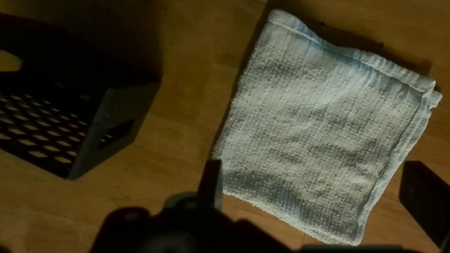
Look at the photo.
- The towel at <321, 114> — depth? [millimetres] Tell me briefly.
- The towel at <321, 114> is at a depth of 359 mm.
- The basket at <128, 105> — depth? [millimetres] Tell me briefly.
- The basket at <128, 105> is at a depth of 296 mm.
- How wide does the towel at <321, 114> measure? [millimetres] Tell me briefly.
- The towel at <321, 114> has a width of 196 mm.
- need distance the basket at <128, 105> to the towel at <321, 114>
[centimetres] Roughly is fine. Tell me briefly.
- The estimated distance from the towel at <321, 114> to the basket at <128, 105> is 19 cm.
